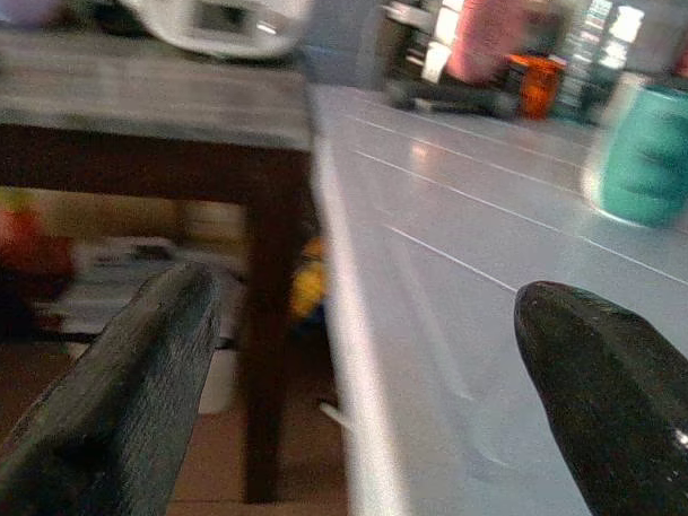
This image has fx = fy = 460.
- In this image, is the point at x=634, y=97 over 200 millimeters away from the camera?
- yep
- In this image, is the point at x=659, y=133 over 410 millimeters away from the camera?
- nope
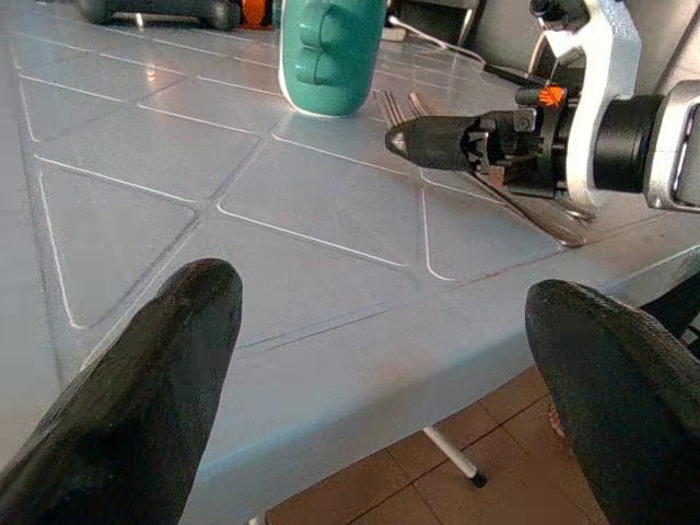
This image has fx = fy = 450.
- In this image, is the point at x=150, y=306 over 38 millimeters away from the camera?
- yep
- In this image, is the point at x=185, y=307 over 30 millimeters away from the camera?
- yep
